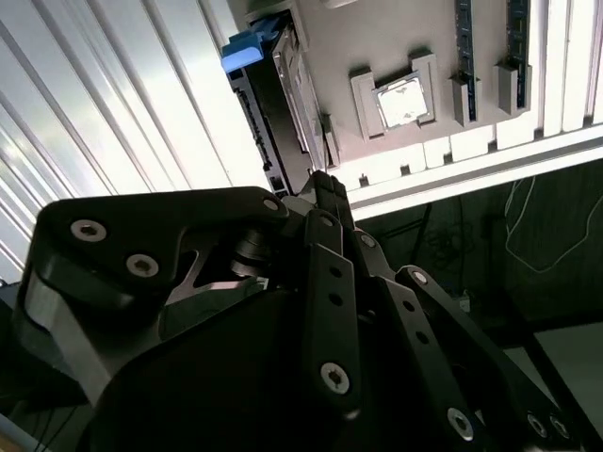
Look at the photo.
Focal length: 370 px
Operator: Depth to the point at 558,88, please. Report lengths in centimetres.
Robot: 30.8 centimetres
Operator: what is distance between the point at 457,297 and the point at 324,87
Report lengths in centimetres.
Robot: 150.6 centimetres
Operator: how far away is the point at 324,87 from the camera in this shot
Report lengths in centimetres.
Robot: 30.2 centimetres
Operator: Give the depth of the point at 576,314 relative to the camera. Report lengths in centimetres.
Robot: 167.8 centimetres
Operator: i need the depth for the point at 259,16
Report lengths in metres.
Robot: 0.243 metres
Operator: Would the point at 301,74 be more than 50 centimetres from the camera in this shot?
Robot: no
